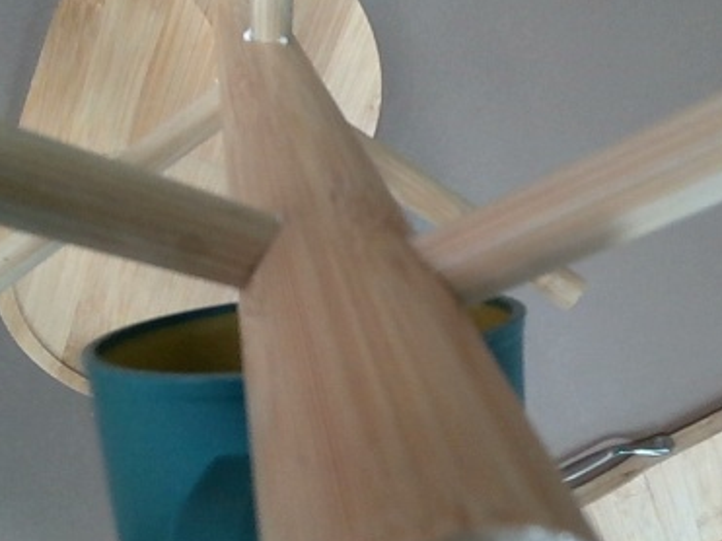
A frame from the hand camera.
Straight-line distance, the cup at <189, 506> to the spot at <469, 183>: 27.2 centimeters.
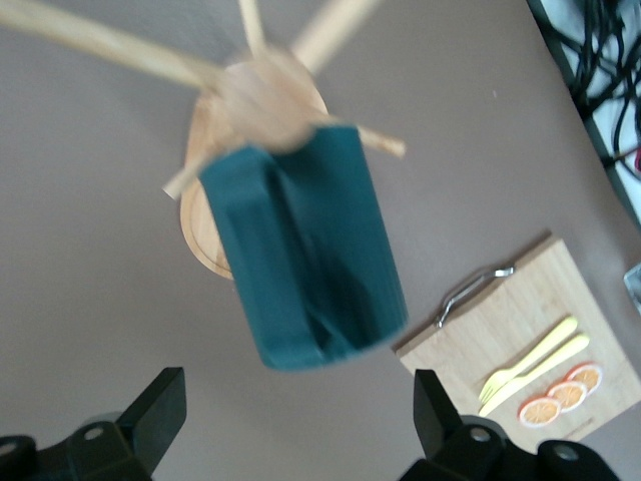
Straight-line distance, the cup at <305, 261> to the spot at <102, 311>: 36.3 centimeters.
